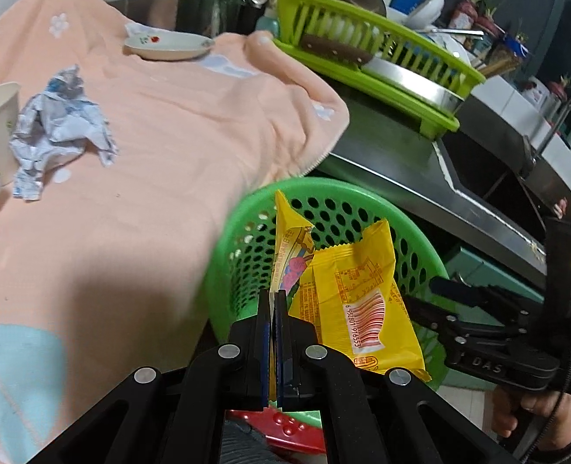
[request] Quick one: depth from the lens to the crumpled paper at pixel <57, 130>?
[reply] The depth is 163 mm.
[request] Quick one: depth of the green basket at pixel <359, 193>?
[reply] The depth is 319 mm.
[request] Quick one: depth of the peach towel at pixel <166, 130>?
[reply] The depth is 242 mm.
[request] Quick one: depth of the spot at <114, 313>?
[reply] The depth is 133 mm.
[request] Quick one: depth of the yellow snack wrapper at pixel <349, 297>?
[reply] The depth is 133 mm.
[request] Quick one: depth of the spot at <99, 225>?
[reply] The depth is 161 mm.
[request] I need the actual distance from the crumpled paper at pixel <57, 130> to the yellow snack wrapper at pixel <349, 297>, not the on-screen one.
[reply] Just about 267 mm.
